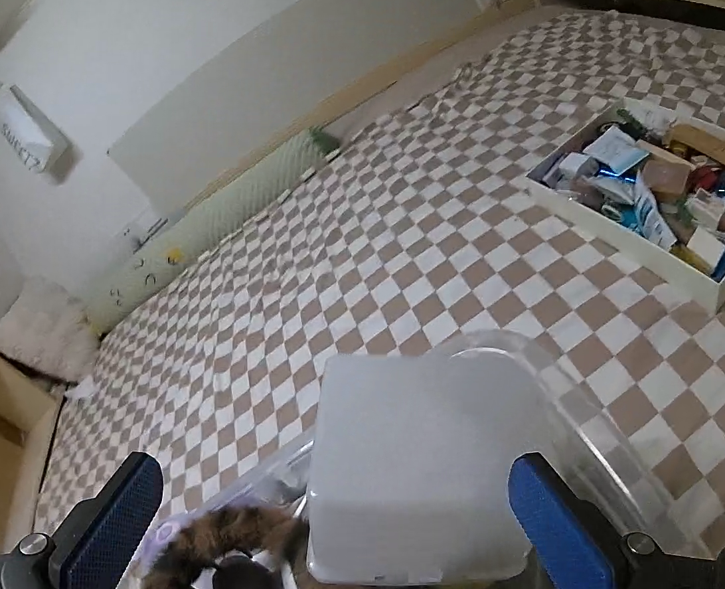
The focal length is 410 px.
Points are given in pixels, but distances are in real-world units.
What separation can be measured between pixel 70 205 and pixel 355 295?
39.24 inches

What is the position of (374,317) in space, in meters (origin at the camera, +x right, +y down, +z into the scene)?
(0.017, 0.031, 0.565)

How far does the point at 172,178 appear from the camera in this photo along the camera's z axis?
3.536 ft

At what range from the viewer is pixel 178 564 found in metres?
0.168

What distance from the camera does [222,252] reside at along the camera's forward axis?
3.285 feet

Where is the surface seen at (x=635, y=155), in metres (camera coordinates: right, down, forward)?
(0.349, -0.187, 0.419)

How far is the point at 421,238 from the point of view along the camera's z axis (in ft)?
2.035

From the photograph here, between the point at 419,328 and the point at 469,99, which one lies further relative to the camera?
the point at 469,99

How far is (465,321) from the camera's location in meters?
0.479

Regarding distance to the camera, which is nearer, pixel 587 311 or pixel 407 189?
pixel 587 311

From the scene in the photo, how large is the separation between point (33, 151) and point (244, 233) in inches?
26.07

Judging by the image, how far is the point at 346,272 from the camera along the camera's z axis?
2.184 feet

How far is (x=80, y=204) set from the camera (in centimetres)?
101.5

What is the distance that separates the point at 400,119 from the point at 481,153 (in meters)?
0.325

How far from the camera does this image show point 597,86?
0.619 m

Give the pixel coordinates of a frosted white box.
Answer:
(414, 473)

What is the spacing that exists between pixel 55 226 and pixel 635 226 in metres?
1.420

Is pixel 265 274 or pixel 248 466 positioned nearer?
pixel 248 466
